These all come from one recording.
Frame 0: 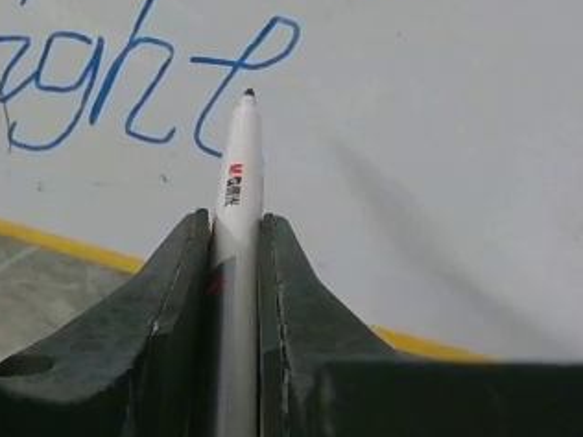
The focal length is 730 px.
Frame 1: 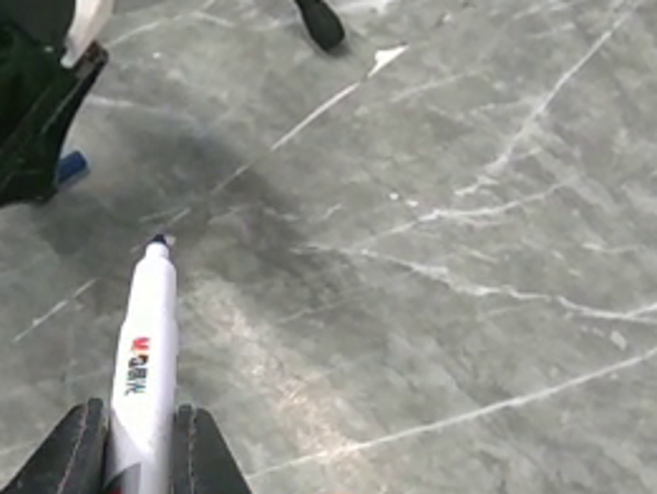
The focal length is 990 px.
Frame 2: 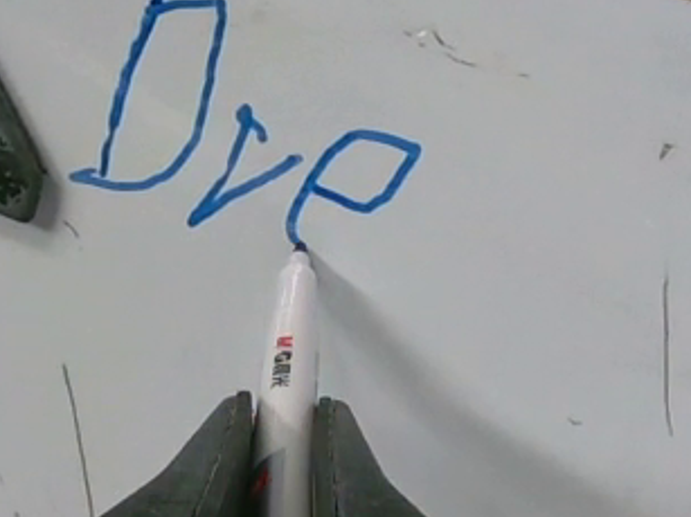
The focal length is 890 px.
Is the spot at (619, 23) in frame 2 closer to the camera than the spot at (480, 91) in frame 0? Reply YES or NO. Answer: YES
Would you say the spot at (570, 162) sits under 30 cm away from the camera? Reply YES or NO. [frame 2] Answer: YES
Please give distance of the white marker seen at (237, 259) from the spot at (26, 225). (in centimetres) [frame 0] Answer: approx. 16.8 cm
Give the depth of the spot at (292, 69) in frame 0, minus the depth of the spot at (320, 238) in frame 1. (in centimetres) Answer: -28.8 cm
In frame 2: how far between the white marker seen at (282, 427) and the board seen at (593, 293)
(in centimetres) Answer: approx. 8.2 cm
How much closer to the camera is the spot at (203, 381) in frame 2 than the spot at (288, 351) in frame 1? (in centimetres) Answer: 29.5 cm
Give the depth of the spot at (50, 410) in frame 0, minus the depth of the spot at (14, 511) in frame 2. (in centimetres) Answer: -17.5 cm
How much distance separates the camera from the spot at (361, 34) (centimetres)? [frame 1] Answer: approx. 58.8 cm
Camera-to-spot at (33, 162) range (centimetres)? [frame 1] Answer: approx. 47.3 cm
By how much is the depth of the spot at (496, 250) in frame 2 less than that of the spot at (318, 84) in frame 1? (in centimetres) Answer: 38.8 cm
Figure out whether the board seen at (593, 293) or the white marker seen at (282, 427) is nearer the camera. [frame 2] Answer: the white marker
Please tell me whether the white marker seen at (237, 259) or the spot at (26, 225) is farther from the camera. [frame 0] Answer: the spot at (26, 225)
